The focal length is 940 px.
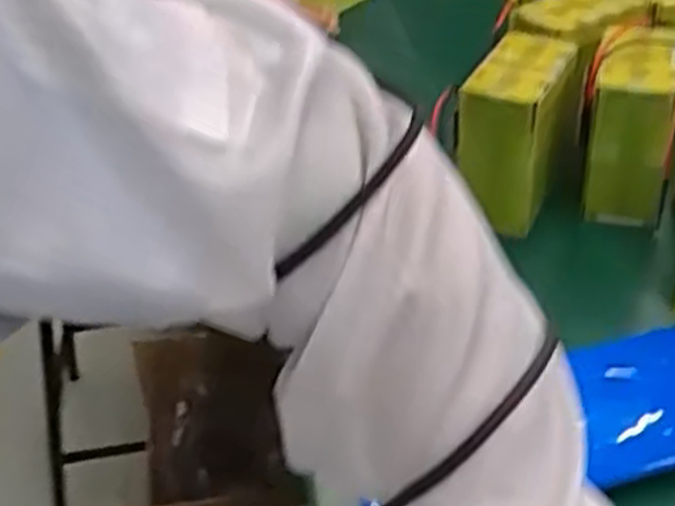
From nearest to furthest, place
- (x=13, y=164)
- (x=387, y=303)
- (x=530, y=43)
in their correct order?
(x=13, y=164) < (x=387, y=303) < (x=530, y=43)

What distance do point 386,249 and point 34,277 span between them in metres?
0.120

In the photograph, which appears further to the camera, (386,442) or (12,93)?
(386,442)

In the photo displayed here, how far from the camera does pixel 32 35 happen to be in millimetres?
266

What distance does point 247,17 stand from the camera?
1.083 ft

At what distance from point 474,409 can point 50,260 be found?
15.2cm

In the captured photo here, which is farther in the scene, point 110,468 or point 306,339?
point 110,468

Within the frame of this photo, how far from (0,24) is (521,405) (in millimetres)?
208

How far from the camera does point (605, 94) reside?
0.831 metres

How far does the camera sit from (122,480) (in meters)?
1.481

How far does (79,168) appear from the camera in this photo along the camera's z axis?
0.264 meters

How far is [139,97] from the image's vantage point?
0.890 feet

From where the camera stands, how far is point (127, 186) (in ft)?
0.884

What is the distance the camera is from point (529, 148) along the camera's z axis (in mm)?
844

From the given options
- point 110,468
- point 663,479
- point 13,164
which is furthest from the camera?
point 110,468

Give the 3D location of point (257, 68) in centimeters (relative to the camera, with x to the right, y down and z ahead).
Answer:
(-2.6, -5.9, 30.8)

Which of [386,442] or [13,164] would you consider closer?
[13,164]

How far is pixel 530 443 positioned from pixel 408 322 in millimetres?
62

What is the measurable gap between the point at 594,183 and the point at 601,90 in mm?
91

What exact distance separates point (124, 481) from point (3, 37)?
1313 mm

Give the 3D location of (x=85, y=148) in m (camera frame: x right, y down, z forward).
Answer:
(-0.069, -0.029, 0.265)

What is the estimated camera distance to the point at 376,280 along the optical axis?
0.324 meters

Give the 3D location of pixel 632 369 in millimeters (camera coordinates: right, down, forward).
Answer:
(229, 90, 715)
